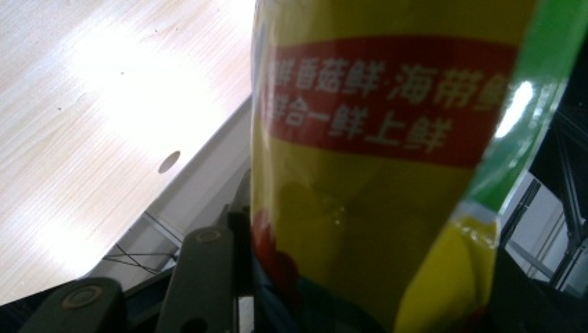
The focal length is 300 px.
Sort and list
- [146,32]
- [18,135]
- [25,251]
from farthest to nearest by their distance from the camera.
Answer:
[25,251]
[146,32]
[18,135]

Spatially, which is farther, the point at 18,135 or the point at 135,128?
the point at 135,128

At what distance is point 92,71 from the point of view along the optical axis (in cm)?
23.4

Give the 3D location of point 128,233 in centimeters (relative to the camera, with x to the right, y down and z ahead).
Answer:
(-85.0, 34.7, 154.3)

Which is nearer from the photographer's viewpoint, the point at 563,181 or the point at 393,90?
the point at 393,90

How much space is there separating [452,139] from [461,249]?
0.069ft

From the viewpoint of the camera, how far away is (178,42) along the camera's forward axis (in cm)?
30.2

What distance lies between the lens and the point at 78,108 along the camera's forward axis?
9.83 inches

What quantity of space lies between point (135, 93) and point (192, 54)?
0.08 metres

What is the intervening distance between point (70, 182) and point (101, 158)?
0.125 ft

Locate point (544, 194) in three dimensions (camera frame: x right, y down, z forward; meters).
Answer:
(1.490, 0.170, 1.777)

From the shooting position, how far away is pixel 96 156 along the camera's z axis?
12.53 inches

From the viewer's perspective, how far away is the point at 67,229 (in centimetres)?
37.5

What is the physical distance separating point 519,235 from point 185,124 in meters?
2.01

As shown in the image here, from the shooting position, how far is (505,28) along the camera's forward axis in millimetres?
45

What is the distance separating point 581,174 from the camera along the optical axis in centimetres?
96.7

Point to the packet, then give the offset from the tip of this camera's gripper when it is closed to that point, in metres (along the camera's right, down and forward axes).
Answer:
(375,172), offset (0.006, -0.005, -0.059)

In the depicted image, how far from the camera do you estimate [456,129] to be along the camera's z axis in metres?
0.05
